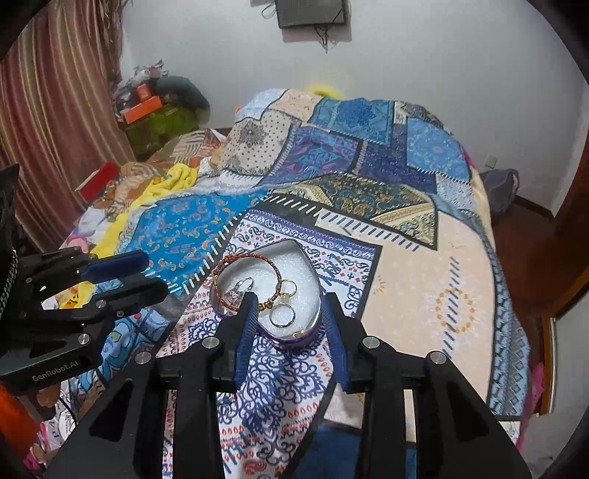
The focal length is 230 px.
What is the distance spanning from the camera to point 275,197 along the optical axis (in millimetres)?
298

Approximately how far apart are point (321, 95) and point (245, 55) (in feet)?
1.956

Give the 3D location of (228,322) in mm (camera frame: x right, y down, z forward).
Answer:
(-25, 34, 93)

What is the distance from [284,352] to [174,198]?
418mm

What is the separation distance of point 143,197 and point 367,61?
4.356 feet

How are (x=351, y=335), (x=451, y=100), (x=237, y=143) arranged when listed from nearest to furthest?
(x=351, y=335) < (x=237, y=143) < (x=451, y=100)

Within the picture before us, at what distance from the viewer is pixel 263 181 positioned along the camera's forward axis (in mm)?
498

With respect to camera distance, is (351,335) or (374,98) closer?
(351,335)

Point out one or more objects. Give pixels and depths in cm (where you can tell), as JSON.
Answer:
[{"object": "gold ring", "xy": [290, 286]}, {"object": "heart-shaped purple tin", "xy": [295, 337], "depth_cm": 16.5}, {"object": "stone", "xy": [241, 289]}, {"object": "plain silver ring", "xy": [282, 316]}]

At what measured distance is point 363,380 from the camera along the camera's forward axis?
63 mm

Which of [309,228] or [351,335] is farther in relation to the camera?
[309,228]

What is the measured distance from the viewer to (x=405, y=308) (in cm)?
20.0

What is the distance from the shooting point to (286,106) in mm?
636

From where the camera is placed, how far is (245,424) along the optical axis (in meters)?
0.134

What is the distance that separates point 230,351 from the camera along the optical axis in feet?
0.241

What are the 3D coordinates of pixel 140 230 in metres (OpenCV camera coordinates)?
(-0.242, -0.023, 0.321)

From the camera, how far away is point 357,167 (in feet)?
1.675

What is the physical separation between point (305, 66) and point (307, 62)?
36 millimetres
